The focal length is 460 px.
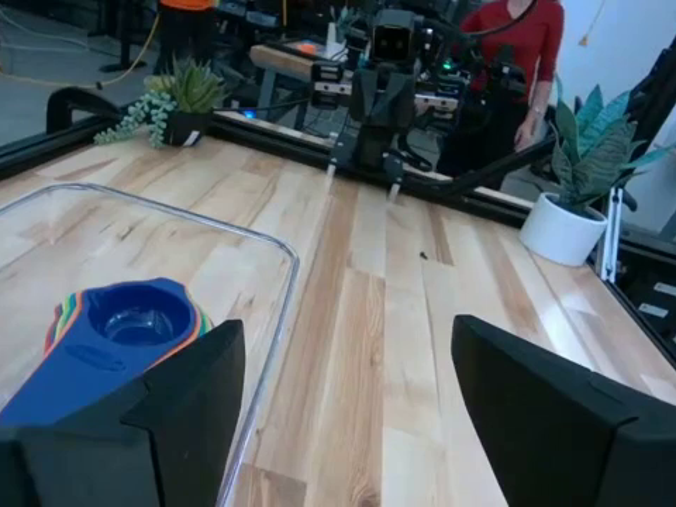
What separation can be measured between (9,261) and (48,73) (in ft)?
13.404

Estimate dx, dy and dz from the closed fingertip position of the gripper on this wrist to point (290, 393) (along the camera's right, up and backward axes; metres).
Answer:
(-0.035, -0.076, -0.200)

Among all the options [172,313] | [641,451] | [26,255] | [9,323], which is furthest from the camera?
[26,255]

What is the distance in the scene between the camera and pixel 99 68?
4.042 meters

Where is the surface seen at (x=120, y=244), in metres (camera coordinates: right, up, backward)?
(-0.198, 0.008, -0.401)

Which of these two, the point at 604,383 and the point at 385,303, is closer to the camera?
the point at 604,383

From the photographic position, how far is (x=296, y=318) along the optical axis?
38.4cm

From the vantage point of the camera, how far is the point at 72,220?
412 millimetres

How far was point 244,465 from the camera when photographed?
25.2 centimetres

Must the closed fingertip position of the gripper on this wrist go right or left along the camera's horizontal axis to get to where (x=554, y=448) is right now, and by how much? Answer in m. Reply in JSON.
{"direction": "right", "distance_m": 0.031}

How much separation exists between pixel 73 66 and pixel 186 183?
167.75 inches

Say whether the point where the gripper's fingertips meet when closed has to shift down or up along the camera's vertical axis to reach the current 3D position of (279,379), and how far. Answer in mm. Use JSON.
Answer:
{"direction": "down", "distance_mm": 68}

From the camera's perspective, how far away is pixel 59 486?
38 millimetres

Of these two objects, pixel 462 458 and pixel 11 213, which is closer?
pixel 462 458

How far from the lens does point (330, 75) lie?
56.3cm

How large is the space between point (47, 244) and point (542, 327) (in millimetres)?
487

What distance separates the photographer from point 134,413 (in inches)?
2.34

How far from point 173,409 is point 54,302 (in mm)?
313

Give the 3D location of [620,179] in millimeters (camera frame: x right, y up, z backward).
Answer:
(391, 103, -659)

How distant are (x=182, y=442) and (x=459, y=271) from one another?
52.1 centimetres

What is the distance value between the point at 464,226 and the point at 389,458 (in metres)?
0.468

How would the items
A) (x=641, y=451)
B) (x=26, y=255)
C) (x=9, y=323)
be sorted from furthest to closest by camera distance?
1. (x=26, y=255)
2. (x=9, y=323)
3. (x=641, y=451)

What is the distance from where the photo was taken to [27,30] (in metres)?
4.463

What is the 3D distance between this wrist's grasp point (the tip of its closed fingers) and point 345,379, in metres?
0.238

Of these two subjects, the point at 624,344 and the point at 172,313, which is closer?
the point at 172,313

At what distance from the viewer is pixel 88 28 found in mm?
4938

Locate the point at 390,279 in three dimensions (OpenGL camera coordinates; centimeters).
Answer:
(5.5, -2.8, -49.0)
